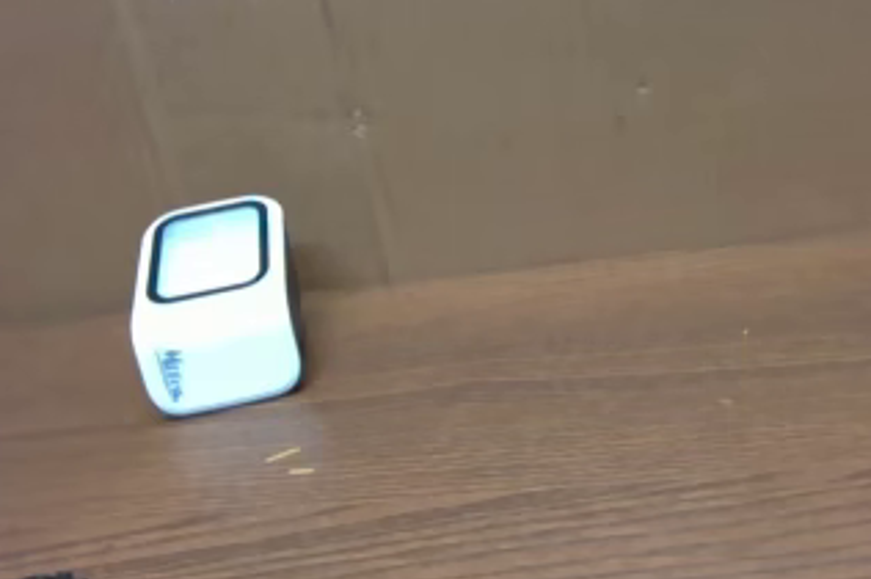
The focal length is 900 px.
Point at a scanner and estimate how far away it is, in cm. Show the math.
Location: (213, 304)
Edges: (131, 317), (292, 296)
Apparent size = sqrt((292 - 131)^2 + (317 - 296)^2) = 162 px
Real size: about 9.2 cm
Depth = focal length * real size / apparent size = 900 * 9.2 / 162 = 51.1 cm
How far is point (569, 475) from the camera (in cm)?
41.9
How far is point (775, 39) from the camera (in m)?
0.564
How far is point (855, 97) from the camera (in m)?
0.575
